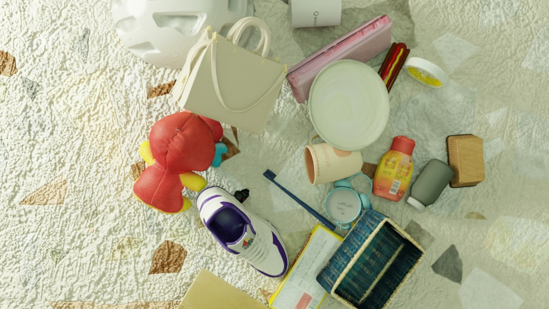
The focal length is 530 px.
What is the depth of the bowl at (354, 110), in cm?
106.5
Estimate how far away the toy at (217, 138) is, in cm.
107.6
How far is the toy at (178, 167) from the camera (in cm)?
102.3
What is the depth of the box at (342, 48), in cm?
107.6
